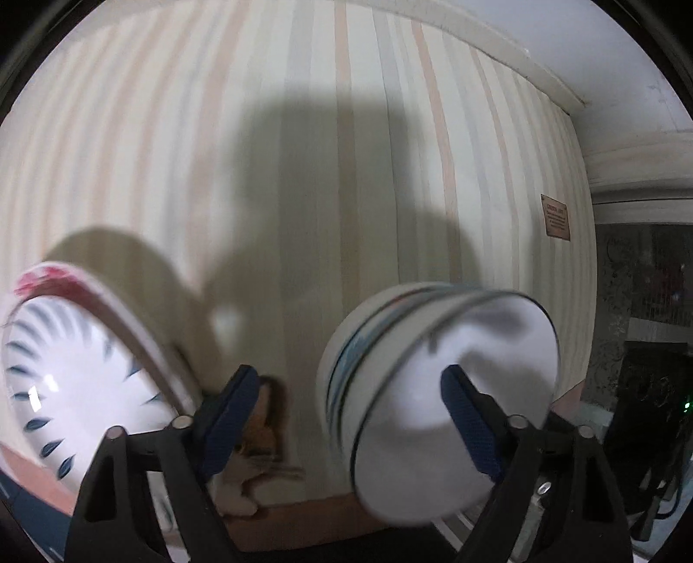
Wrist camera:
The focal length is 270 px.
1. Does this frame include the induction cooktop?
No
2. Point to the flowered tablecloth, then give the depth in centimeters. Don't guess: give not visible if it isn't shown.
not visible
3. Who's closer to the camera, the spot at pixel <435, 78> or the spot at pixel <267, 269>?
The spot at pixel <267, 269>
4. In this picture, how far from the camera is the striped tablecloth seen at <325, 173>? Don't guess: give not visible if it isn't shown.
15.9 centimetres
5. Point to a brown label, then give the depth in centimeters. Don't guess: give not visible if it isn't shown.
<555, 217>, 24.5 centimetres
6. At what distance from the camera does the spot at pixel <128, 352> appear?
9.5 centimetres
